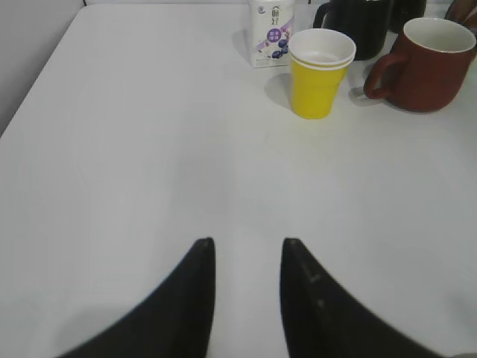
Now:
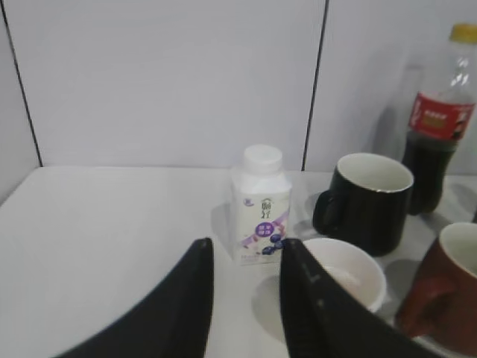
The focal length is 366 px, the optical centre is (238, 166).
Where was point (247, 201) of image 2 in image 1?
[260, 8]
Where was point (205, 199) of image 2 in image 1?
[225, 27]
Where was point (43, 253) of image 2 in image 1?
[108, 62]
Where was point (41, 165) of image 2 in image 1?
[85, 5]
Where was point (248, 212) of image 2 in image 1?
[261, 19]
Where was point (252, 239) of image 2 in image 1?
[264, 44]
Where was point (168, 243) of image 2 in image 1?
[199, 55]
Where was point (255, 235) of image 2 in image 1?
[266, 40]
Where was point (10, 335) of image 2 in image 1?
[102, 105]
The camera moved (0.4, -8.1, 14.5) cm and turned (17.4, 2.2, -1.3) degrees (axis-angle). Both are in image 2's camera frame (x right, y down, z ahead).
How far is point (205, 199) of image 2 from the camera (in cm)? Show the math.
Same point in image 1: (225, 27)
Lens distortion: small
Corrected for the turn = (225, 27) rotated by (-17.4, -2.2, 1.3) degrees = (214, 144)
Parallax in y = 144 - 199 = -55 px
Pixels from centre = 144 - 166 = -22 px
Depth = (focal length * move down - pixels from centre * move ahead) / parallax = (366 * (-8.1) - (-22) * 14.5) / (-55) = (-2964.6 - (-319)) / (-55) = -2645.6 / (-55) = 48.1 cm
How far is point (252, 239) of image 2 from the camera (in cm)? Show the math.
Same point in image 1: (264, 44)
Lens distortion: small
Corrected for the turn = (264, 44) rotated by (-17.4, -2.2, 1.3) degrees = (250, 160)
Parallax in y = 160 - 239 = -79 px
Pixels from centre = 160 - 166 = -6 px
Depth = (focal length * move down - pixels from centre * move ahead) / parallax = (366 * (-8.1) - (-6) * 14.5) / (-79) = (-2964.6 - (-87)) / (-79) = -2877.6 / (-79) = 36.4 cm
